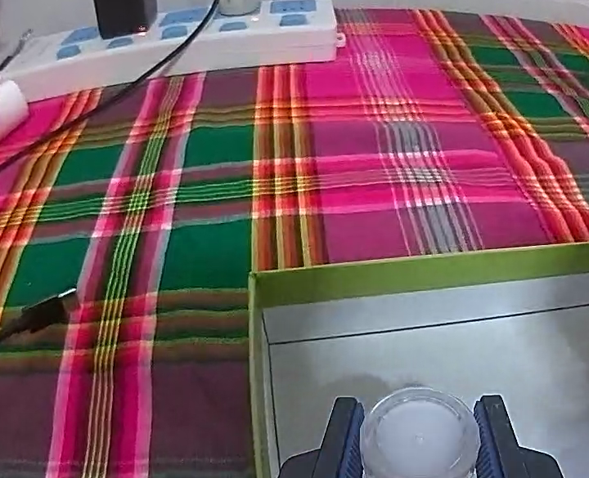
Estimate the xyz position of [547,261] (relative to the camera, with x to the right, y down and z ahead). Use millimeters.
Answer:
(83, 7, 152)

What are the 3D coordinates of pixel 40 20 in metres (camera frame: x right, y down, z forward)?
(-0.285, -0.233, 0.458)

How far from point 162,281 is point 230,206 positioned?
4.8 cm

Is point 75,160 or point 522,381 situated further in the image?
point 75,160

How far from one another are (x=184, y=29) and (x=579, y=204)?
275 mm

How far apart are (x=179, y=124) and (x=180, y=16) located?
0.123m

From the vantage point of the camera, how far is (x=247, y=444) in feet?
0.472

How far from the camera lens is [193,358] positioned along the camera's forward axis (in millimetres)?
167

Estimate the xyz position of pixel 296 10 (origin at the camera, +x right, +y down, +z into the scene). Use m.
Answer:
(-0.006, -0.167, 0.344)

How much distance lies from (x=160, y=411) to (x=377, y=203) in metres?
0.125

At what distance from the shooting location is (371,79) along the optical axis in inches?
12.23

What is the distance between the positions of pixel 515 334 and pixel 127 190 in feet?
0.613

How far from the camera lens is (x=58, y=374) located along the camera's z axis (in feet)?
0.548

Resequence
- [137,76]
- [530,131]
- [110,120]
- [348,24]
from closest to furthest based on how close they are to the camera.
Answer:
[530,131]
[110,120]
[137,76]
[348,24]

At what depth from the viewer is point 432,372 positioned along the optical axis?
15.5cm

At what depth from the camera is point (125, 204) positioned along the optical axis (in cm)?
23.1

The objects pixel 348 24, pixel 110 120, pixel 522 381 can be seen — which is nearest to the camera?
pixel 522 381

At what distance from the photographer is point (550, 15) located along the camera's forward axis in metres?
0.469

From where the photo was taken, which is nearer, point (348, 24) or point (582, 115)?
point (582, 115)

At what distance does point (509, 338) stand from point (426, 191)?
0.275ft

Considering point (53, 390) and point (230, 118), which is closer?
point (53, 390)

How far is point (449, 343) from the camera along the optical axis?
163mm

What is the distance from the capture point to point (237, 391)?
6.20 inches
